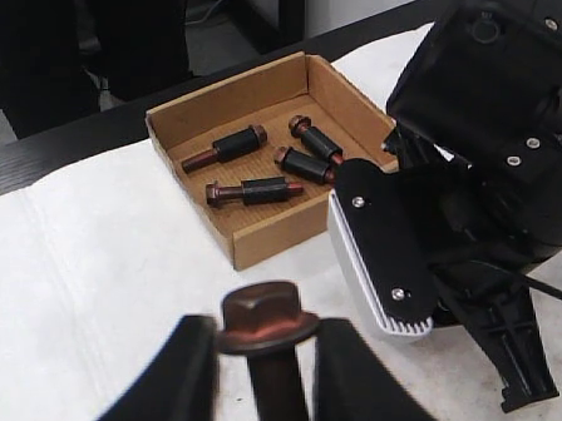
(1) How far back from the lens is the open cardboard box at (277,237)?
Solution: 42.4cm
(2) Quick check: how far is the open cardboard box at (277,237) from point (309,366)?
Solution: 8.9cm
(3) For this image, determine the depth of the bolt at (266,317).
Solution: 11.5cm
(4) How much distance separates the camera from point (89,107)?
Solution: 102.2cm
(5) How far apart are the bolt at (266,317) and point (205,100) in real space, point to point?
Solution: 41.6cm
